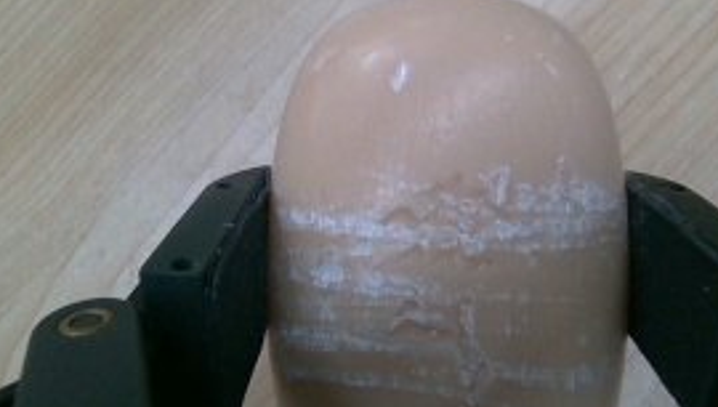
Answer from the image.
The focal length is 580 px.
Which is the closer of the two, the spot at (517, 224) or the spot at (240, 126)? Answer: The spot at (517, 224).
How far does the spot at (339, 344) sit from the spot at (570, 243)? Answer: 3.3 cm.
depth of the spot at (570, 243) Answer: 7.5 cm.
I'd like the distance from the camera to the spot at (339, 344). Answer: 7.7 cm.
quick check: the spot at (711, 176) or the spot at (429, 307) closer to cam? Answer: The spot at (429, 307).
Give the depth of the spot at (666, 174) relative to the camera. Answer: 13.9 cm.
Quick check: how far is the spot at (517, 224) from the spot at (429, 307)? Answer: 1.6 cm.
